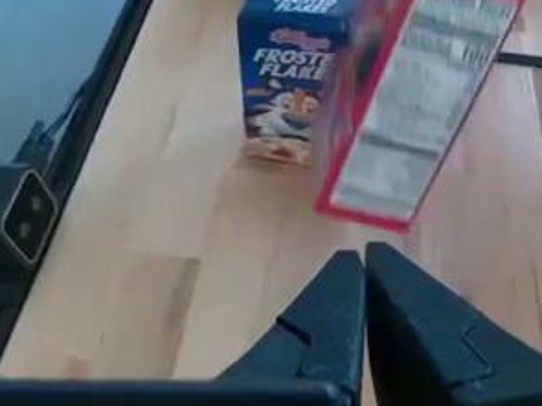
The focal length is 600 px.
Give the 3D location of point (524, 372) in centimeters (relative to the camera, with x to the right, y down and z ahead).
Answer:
(2.6, 1.7, 6.1)

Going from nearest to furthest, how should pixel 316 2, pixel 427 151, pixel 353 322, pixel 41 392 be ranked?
pixel 41 392, pixel 353 322, pixel 427 151, pixel 316 2

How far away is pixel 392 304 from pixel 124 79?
1.346ft

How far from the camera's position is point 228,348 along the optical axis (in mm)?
338

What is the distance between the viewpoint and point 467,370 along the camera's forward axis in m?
0.06

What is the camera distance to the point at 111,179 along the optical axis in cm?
40.4

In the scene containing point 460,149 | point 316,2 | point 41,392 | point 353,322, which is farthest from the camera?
point 460,149

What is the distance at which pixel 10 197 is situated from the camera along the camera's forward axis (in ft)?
1.10

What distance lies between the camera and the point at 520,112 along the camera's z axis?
0.43 m

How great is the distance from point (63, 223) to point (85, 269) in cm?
3.8

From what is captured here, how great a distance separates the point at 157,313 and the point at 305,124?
0.468ft

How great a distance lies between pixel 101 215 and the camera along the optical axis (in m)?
0.39

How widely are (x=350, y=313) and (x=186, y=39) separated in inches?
17.18

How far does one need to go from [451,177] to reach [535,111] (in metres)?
0.10

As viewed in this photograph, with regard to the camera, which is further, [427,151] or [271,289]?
[271,289]

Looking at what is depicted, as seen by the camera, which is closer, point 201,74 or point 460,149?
point 460,149

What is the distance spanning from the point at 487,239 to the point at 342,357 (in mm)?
332

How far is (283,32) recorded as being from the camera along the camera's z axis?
0.32 m

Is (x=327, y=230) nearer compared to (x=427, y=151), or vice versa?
(x=427, y=151)

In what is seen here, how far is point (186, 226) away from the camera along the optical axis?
0.38 m

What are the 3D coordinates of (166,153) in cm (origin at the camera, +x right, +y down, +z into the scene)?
(-7.1, -3.5, 41.5)

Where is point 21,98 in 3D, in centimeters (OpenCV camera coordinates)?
(-59.8, -25.3, 145.6)

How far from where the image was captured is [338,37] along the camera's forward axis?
309 millimetres
